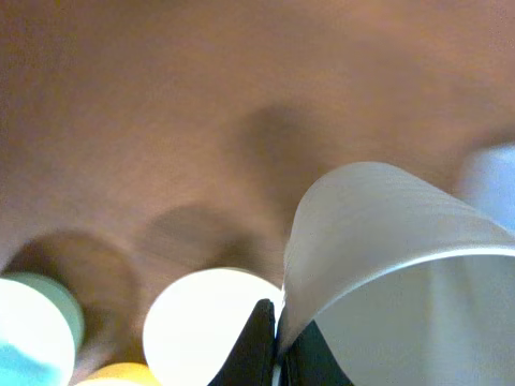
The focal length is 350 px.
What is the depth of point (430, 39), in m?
0.33
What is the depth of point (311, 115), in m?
0.33
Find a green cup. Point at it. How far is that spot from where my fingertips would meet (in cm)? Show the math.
Where the fingertips would meet: pixel (280, 317), depth ≈ 9.5 cm
Green cup: pixel (39, 282), depth ≈ 28.7 cm
Forward = object depth - fingertip depth = 28.7 - 9.5 = 19.2 cm
Right of the fingertips ≈ -20.3 cm
Down from the fingertips ≈ 4.0 cm
Total distance = sqrt(forward^2 + right^2 + down^2) = sqrt(19.2^2 + (-20.3)^2 + 4.0^2) = 28.2 cm
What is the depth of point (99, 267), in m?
0.32
